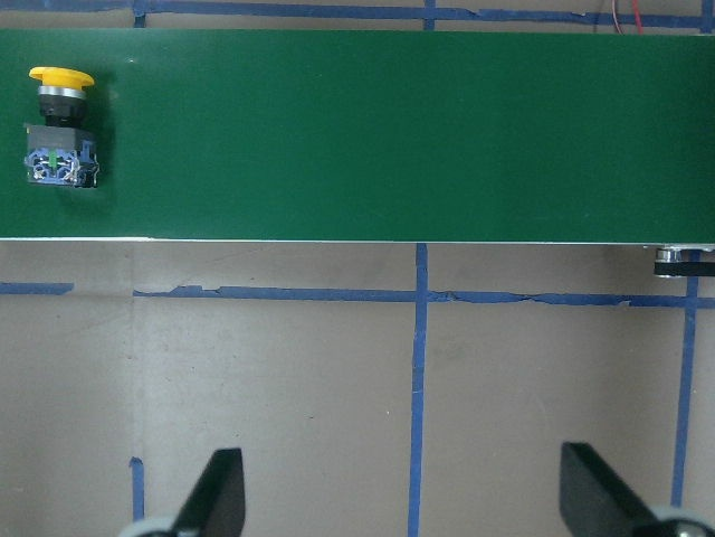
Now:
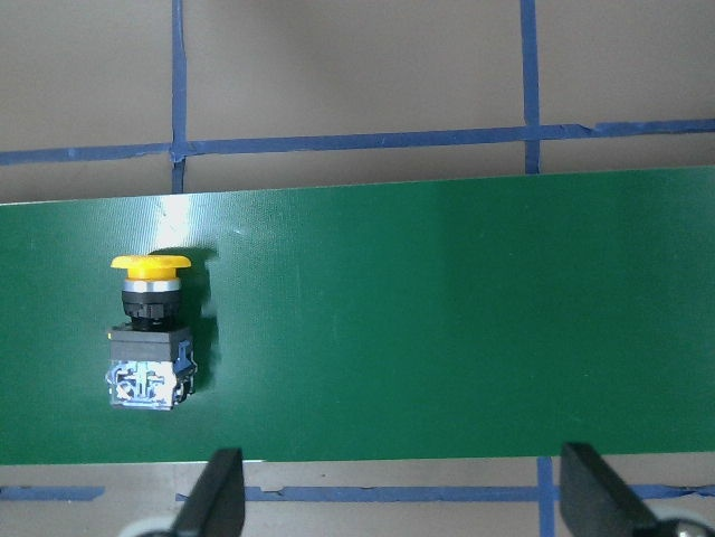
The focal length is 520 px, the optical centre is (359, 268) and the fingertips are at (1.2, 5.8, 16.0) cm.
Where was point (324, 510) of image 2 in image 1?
[251, 305]
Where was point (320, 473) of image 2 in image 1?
[249, 277]
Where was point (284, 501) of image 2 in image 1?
[220, 297]
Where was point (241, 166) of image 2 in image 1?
[192, 23]
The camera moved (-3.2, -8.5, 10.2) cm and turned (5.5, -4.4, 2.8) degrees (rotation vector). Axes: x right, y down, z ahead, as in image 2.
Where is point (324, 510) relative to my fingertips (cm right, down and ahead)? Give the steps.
In image 1: (251, 305)
Lens distortion: small
Without the rotation = (251, 305) rotated by (-5.5, 4.4, -2.8) degrees = (294, 359)
Shift in y = 359 − 510 = -151 px
Pixels from centre = 359 − 268 = 91 px
Depth = (focal length × move down − pixels from centre × move ahead) / shift = (520 × (-8.5) − 91 × 10.2) / (-151) = (-4420 − 928.2) / (-151) = -5348.2 / (-151) = 35.4 cm
Right of the camera = (x − centre x) × depth / focal length = (324 − 359) × 35.4 / 520 = -2.4 cm
Down from the camera = (y − centre y) × depth / focal length = (510 − 268) × 35.4 / 520 = 16.5 cm
Offset = (right, down, depth) − fingertips = (-2.4, 16.5, 35.4) − (1.2, 5.8, 16.0) = (-3.6, 10.7, 19.4) cm
Between the fingers? no
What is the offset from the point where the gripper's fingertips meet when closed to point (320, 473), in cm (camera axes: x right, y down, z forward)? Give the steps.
In image 1: (249, 277)
Lens distortion: small
Without the rotation = (249, 277) rotated by (-5.5, 4.4, -2.8) degrees = (291, 331)
Shift in y = 331 − 473 = -142 px
Pixels from centre = 331 − 268 = 63 px
Depth = (focal length × move down − pixels from centre × move ahead) / shift = (520 × (-8.5) − 63 × 10.2) / (-142) = (-4420 − 642.6) / (-142) = -5062.6 / (-142) = 35.7 cm
Right of the camera = (x − centre x) × depth / focal length = (320 − 359) × 35.7 / 520 = -2.7 cm
Down from the camera = (y − centre y) × depth / focal length = (473 − 268) × 35.7 / 520 = 14.1 cm
Offset = (right, down, depth) − fingertips = (-2.7, 14.1, 35.7) − (1.2, 5.8, 16.0) = (-3.9, 8.3, 19.7) cm
Between the fingers? no
